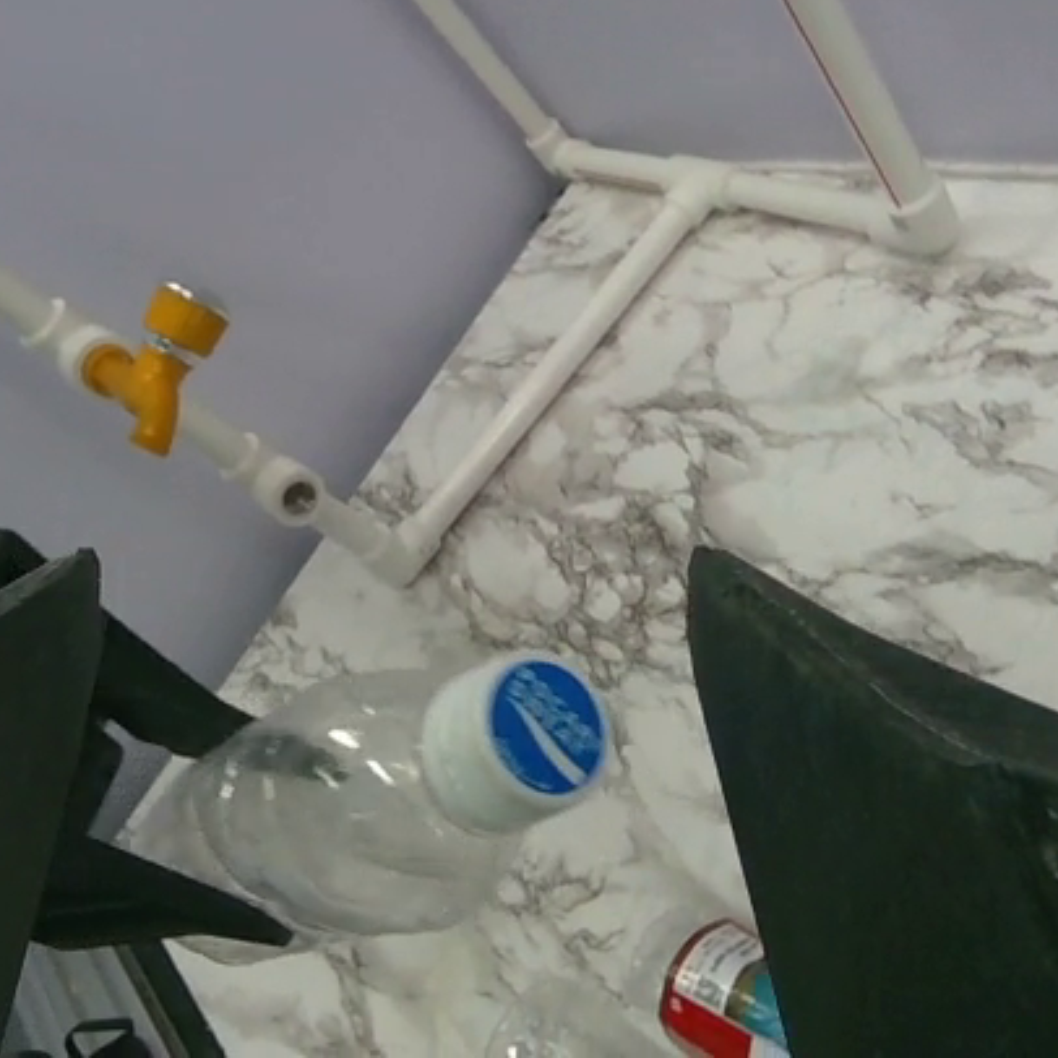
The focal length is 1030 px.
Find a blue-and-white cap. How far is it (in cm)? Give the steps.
Pixel: (517, 738)
Endpoints: (427, 780), (600, 701)
Size in the image = sqrt((600 - 427)^2 + (780 - 701)^2) = 190 px
Physical size ≈ 3.6 cm
Distance = focal length * physical size / size in the image = 1030 * 3.6 / 190 = 19.5 cm
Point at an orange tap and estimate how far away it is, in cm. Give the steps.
Pixel: (142, 379)
Endpoints: (126, 408), (181, 288)
Size in the image = sqrt((181 - 126)^2 + (408 - 288)^2) = 132 px
Physical size ≈ 6.5 cm
Distance = focal length * physical size / size in the image = 1030 * 6.5 / 132 = 50.7 cm
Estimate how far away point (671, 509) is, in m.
0.639
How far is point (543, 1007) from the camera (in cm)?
51.6
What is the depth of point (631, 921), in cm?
51.2
